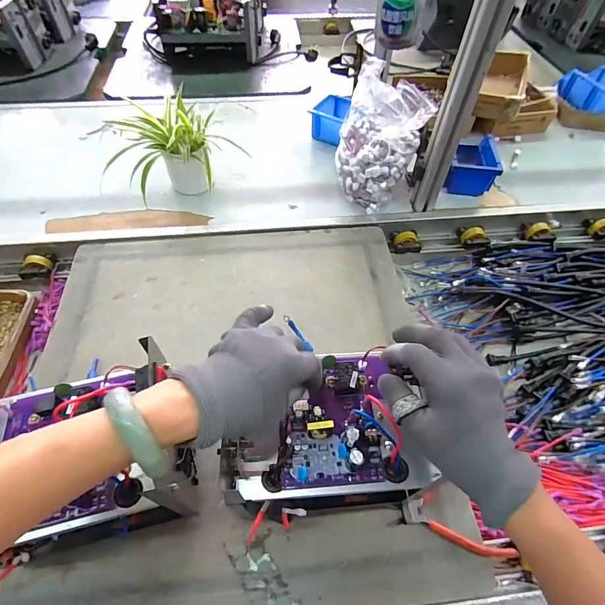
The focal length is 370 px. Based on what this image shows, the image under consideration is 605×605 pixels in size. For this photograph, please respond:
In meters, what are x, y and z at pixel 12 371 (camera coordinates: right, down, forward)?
(-0.497, 0.118, 0.632)

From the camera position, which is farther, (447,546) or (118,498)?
(447,546)

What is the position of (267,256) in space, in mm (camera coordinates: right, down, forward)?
(-66, -88, 700)

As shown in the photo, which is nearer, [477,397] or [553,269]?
[477,397]

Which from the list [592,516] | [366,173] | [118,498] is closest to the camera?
[118,498]

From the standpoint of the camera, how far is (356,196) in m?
0.753

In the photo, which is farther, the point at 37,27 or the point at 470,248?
the point at 37,27

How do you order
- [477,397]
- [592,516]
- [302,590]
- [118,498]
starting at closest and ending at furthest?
[477,397], [118,498], [302,590], [592,516]

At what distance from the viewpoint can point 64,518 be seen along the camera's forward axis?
0.332 meters

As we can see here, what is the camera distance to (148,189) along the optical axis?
2.606 ft

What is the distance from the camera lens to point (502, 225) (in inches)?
31.72

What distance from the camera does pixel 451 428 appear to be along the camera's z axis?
28.0 cm

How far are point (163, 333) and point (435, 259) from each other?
0.550 m

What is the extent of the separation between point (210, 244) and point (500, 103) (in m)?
0.730

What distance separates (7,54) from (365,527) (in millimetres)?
1596

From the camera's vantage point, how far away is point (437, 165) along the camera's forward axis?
68.4cm

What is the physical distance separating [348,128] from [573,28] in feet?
3.588

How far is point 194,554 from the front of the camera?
432 millimetres

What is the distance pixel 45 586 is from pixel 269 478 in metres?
0.304

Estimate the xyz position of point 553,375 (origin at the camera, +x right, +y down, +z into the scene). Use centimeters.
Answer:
(42.0, 12.3, 61.6)

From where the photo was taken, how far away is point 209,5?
1.061 meters

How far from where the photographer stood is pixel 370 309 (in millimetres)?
633

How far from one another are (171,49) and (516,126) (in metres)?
1.005
